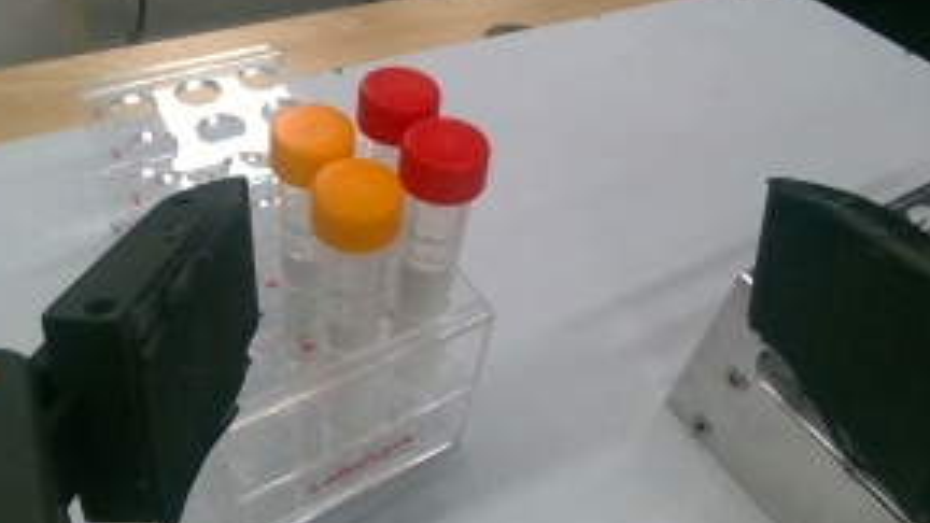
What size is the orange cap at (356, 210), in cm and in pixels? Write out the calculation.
Actual size ≈ 2.1 cm
Edges: (356, 159), (356, 250)
Size in pixels = 250 - 159 = 91 px
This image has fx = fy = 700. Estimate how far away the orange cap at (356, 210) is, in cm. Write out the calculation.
Depth = focal length · actual size / size in pixels = 700 · 2.1 / 91 = 16.2 cm
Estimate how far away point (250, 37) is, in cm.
46.4
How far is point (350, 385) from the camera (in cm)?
18.0
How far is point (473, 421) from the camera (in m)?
0.251
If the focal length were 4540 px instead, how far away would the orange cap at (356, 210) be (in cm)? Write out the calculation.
Depth = focal length · actual size / size in pixels = 4540 · 2.1 / 91 = 104.8 cm
